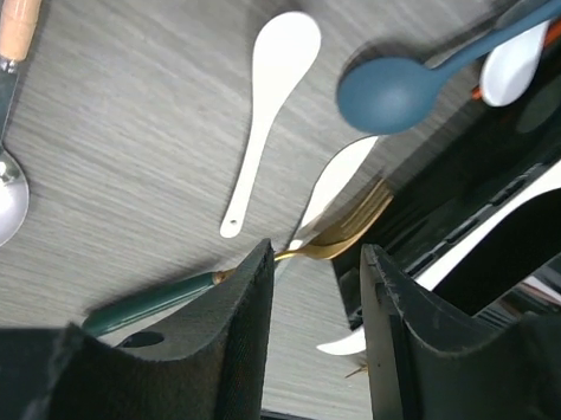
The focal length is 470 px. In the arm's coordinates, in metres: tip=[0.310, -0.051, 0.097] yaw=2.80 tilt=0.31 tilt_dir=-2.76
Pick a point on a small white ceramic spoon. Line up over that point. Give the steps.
Small white ceramic spoon: at (287, 46)
Where the gripper would land: (278, 122)
Offset right in the image ~ 0.004 m
Offset up in the image ~ 0.040 m
Image right, in the arm's axes = (cos(yaw), sin(yaw)) = (cos(2.80), sin(2.80)) = (-0.942, 0.335)
Image up, in the arm's axes = (-sin(yaw), cos(yaw)) = (-0.335, -0.942)
Move = offset right * image right + offset up * image up = 0.004 * (-0.942, 0.335) + 0.040 * (-0.335, -0.942) = (-0.017, -0.036) m
Goal = tip + move = (0.310, -0.051) + (-0.017, -0.036) = (0.293, -0.087) m
Length of the move = sqrt((-0.017)**2 + (-0.036)**2) = 0.040 m
Lined up before moving (within 0.02 m)? 0.040 >= 0.02, so no
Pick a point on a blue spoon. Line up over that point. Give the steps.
Blue spoon: at (389, 94)
Where the gripper would land: (278, 122)
Offset right in the image ~ 0.047 m
Offset up in the image ~ 0.016 m
Image right, in the arm's axes = (cos(yaw), sin(yaw)) = (cos(2.80), sin(2.80)) = (-0.942, 0.335)
Image up, in the arm's axes = (-sin(yaw), cos(yaw)) = (-0.335, -0.942)
Move = offset right * image right + offset up * image up = 0.047 * (-0.942, 0.335) + 0.016 * (-0.335, -0.942) = (-0.050, 0.001) m
Goal = tip + move = (0.310, -0.051) + (-0.050, 0.001) = (0.260, -0.050) m
Length of the move = sqrt((-0.050)**2 + 0.001**2) = 0.050 m
Lined up before moving (within 0.02 m)? 0.050 >= 0.02, so no
